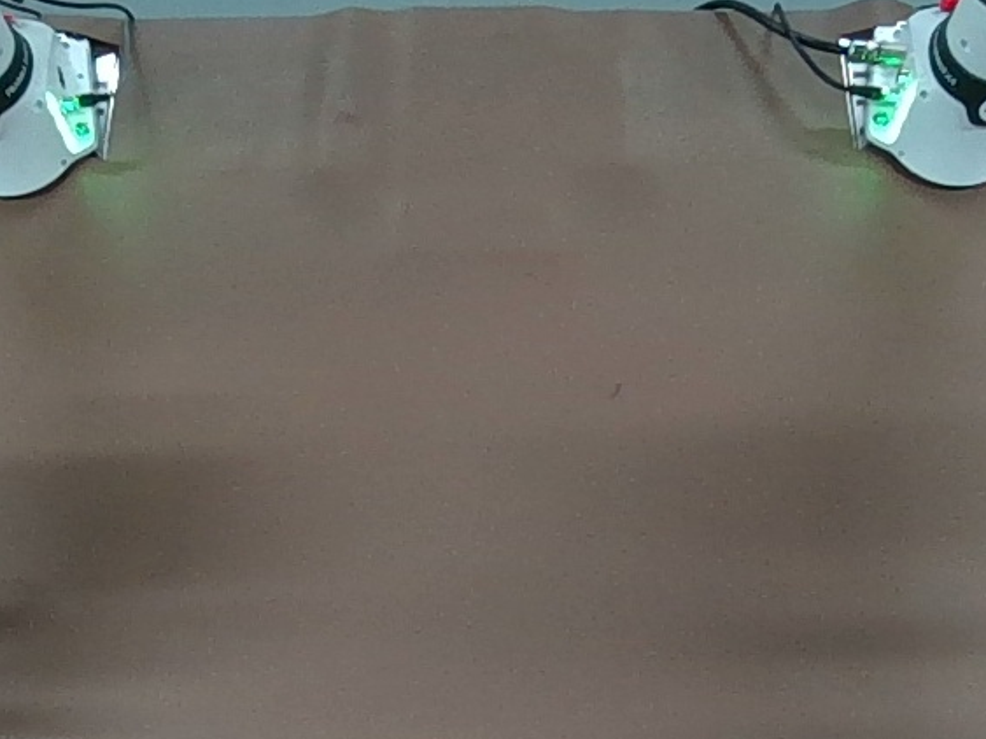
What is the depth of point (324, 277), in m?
1.253
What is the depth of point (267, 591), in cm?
113.4
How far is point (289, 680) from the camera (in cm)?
109.8
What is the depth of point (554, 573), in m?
1.126
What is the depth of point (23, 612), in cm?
112.4
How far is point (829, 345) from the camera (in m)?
1.207
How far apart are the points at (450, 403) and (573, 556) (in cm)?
20.7
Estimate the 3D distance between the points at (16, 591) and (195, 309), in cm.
35.2
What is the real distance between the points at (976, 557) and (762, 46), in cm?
65.4
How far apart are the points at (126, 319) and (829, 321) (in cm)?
75.0
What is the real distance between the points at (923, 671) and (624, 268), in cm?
52.0
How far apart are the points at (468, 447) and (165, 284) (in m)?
0.384
